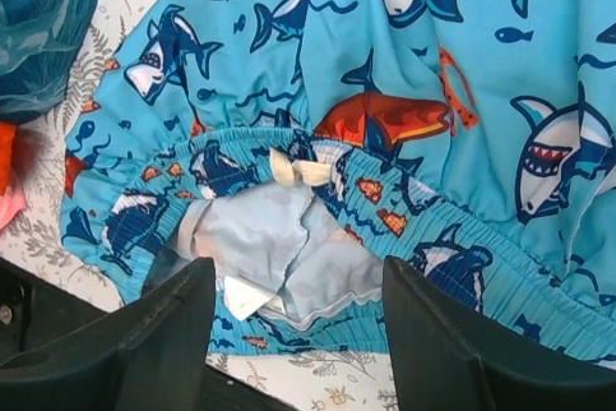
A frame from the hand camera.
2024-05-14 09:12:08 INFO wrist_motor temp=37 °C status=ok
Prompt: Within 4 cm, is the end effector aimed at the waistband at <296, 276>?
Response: No

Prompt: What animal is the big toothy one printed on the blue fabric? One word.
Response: Shark

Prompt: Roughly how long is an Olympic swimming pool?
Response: An Olympic swimming pool is 50 metres long.

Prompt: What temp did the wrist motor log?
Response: 37 °C

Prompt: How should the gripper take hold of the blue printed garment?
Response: Gently pinch a fabric fold

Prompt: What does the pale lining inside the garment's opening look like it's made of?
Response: It looks like a thin, light-coloured fabric.

